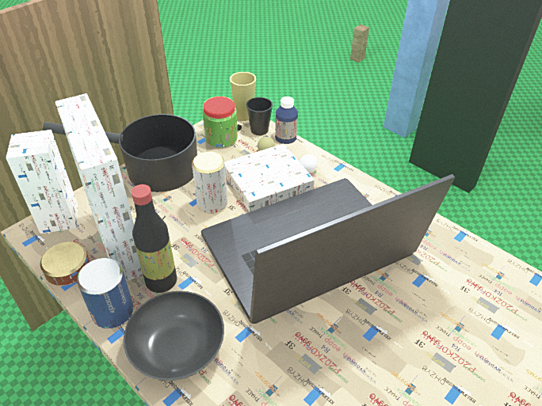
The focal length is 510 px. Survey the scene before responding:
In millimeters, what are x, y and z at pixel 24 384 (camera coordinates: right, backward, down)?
(-776, -1588, 572)

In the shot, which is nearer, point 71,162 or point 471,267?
point 471,267

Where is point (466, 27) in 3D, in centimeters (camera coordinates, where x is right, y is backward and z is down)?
(71.2, -184.9, -64.2)

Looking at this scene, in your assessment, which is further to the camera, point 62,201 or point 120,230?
point 62,201

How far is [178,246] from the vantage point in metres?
1.014

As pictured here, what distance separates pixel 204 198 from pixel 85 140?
1.015ft

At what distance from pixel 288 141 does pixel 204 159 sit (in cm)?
29.7

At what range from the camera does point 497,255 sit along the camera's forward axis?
1.008 metres

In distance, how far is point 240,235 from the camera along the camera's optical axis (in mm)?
1021

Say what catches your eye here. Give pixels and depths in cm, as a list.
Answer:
- bottle (286, 122): 120.7 cm
- laptop (320, 247): 78.5 cm
- pot (154, 145): 122.8 cm

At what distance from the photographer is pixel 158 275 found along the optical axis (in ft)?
2.943

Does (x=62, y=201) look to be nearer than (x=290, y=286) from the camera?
No

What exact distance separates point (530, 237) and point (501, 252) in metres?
1.194

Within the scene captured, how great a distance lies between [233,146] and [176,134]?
142mm

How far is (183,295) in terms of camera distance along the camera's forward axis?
0.888 meters

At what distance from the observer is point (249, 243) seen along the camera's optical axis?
100.6cm

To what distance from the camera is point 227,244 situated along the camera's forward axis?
3.295 ft

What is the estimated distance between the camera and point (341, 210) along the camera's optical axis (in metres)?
1.073
